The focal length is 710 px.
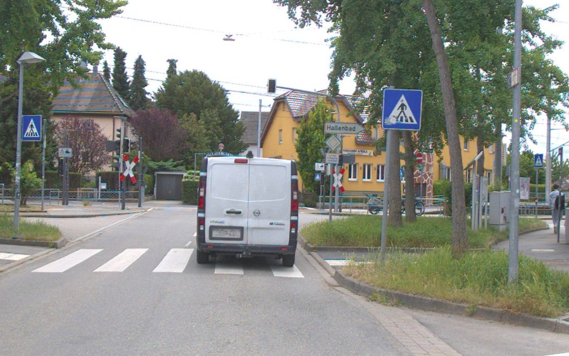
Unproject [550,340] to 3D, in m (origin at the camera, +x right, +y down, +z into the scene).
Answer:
(2.73, 1.60, 7.36)

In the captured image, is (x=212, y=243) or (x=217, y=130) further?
(x=217, y=130)

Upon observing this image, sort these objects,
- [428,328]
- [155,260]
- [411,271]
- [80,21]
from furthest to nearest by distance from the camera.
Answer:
[80,21], [155,260], [411,271], [428,328]

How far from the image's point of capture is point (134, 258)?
540 inches

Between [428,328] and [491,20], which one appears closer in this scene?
[428,328]

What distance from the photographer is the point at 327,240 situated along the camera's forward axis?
1631 centimetres

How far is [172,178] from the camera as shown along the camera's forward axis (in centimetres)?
6219

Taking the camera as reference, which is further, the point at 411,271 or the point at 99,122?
the point at 99,122

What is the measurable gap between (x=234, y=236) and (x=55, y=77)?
991 cm

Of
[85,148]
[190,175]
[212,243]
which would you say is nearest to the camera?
[212,243]

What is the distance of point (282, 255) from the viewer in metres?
12.8

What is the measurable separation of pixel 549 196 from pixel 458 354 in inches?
889

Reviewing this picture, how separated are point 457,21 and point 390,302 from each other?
36.2ft

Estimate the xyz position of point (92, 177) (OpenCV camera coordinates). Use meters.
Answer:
(-17.98, -0.08, 65.86)

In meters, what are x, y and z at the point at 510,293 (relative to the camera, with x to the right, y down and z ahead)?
(2.69, 1.31, 8.51)

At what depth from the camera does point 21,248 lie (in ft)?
48.9

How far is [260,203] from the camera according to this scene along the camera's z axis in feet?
40.4

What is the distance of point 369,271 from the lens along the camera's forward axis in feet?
36.3

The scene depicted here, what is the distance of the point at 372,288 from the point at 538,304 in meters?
2.51

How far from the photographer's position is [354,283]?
34.3 feet

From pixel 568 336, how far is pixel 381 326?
1969 mm

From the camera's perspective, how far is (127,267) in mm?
12385

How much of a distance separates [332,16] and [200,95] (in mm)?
64877
